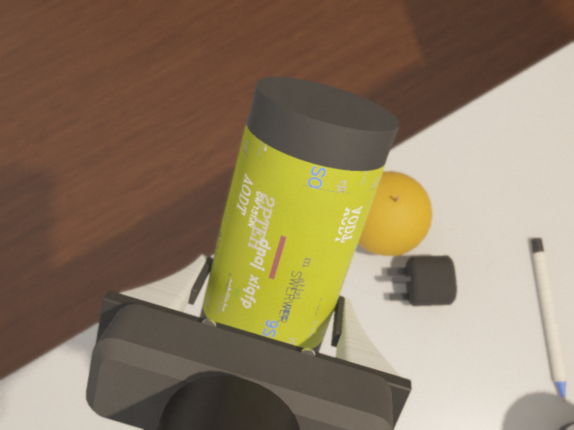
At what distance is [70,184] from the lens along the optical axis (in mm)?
1249

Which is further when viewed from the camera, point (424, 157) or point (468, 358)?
point (424, 157)

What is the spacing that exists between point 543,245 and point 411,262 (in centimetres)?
13.1

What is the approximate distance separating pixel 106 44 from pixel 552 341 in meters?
1.121

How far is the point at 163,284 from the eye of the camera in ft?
0.764

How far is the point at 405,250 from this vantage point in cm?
51.5

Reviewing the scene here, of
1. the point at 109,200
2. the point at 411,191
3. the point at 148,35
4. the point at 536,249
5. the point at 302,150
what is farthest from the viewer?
the point at 148,35

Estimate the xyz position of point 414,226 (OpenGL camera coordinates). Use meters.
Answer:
(0.101, -0.009, -0.501)

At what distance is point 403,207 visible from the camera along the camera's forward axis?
49.9cm

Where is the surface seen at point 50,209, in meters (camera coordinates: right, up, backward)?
(-0.460, 0.011, -1.233)

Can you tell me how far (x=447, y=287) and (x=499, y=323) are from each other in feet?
0.224

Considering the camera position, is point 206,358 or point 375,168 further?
point 375,168

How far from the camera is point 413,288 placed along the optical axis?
1.695 ft

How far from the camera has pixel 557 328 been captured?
0.528 meters

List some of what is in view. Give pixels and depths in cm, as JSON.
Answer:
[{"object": "charger", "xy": [426, 280], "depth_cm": 50.9}, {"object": "bottle", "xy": [296, 209], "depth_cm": 22.2}]

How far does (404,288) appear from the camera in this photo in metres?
0.546

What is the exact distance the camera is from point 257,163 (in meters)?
0.224

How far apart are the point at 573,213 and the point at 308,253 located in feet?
1.378
